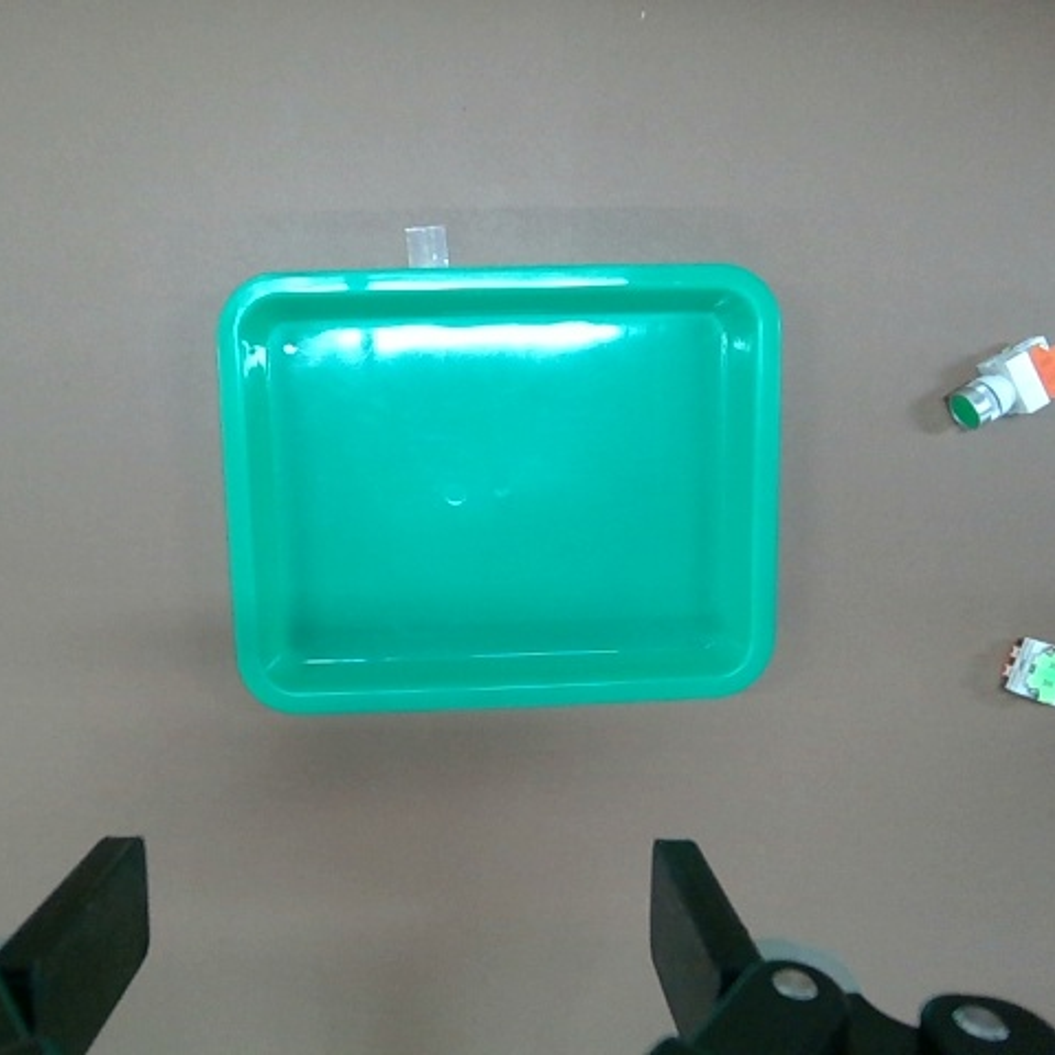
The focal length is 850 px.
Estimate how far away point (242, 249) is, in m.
0.515
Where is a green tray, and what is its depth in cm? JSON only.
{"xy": [504, 478], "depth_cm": 53.8}
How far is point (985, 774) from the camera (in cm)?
57.9
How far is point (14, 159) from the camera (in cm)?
50.3
